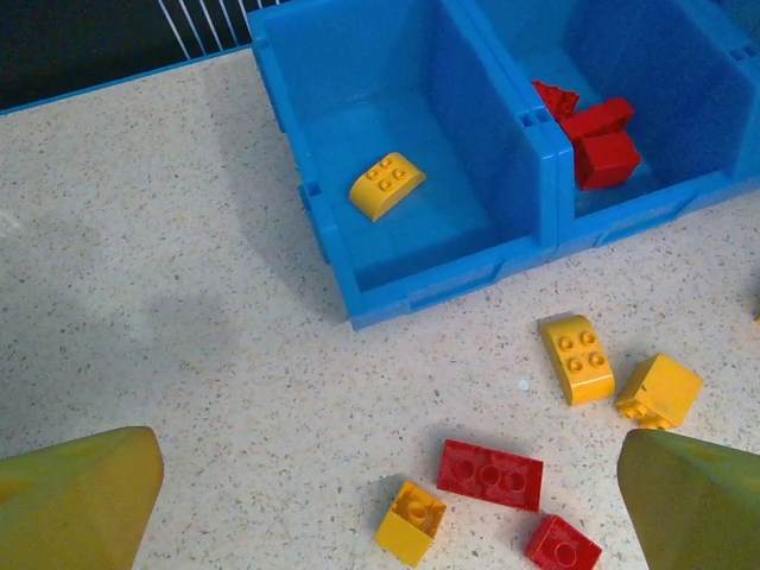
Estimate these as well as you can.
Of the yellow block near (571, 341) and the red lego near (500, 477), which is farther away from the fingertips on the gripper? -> The yellow block.
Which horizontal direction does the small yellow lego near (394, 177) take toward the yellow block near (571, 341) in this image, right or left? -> Right.
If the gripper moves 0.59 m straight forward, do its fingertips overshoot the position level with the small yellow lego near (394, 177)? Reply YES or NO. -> YES.
